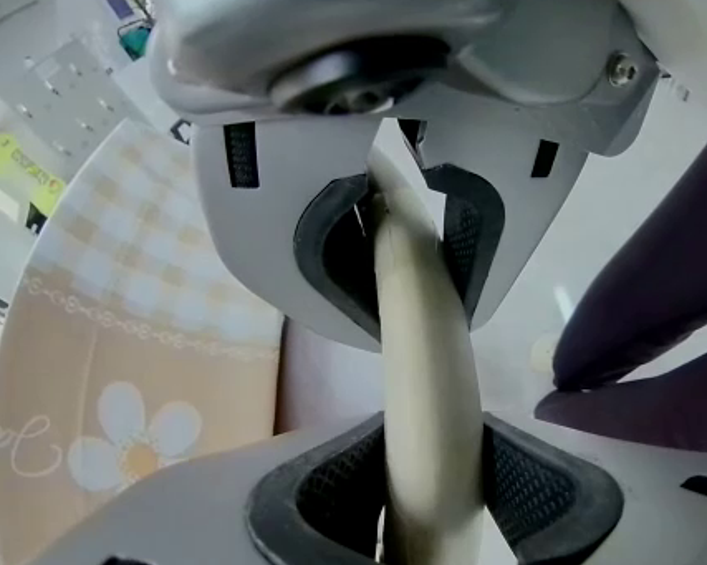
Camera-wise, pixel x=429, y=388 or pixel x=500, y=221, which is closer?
pixel x=429, y=388
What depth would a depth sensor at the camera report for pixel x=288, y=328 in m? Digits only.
0.704
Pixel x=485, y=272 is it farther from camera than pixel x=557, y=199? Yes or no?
yes
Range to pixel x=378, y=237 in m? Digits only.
0.089
